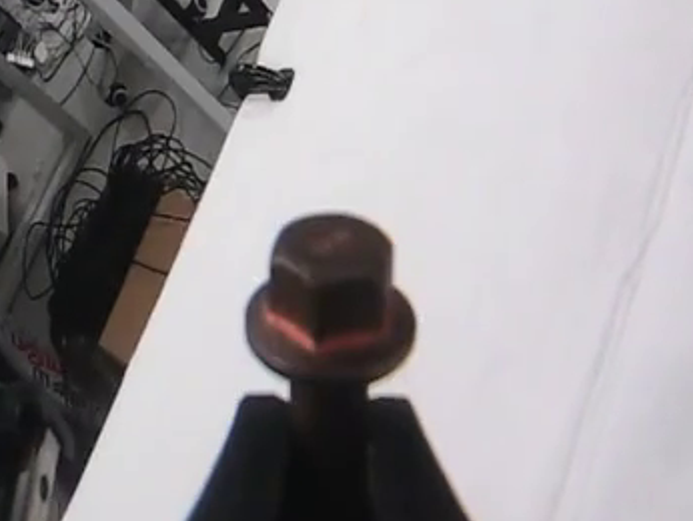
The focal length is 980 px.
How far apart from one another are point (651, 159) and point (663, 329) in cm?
8.0

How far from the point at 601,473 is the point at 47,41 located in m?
1.76

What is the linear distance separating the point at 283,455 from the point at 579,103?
0.40 meters

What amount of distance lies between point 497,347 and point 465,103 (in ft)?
0.48

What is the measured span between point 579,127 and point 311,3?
27.1 cm

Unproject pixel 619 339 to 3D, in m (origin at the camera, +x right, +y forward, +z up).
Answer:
(0.110, 0.407, -0.032)

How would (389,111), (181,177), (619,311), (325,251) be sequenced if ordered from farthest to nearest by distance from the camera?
(181,177), (389,111), (619,311), (325,251)

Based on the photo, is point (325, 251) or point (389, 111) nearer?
point (325, 251)

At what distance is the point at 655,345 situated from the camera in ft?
1.30

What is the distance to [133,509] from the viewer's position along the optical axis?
0.58 meters

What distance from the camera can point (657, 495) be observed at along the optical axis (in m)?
0.37

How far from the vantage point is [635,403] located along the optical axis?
0.39 meters

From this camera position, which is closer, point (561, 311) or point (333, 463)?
point (333, 463)

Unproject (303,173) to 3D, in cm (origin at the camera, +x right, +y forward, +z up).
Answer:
(-2.6, 60.1, 5.3)

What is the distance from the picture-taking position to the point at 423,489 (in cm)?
10.0

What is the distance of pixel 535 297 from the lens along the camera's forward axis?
445 millimetres

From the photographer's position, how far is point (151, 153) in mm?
1681

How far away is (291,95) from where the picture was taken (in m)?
0.64

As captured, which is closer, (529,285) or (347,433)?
(347,433)

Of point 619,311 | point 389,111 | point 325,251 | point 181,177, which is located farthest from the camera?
point 181,177

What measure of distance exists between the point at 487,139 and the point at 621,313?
0.13 metres

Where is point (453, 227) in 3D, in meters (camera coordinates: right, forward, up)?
(0.054, 0.497, 0.017)

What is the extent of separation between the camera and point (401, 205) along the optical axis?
529mm
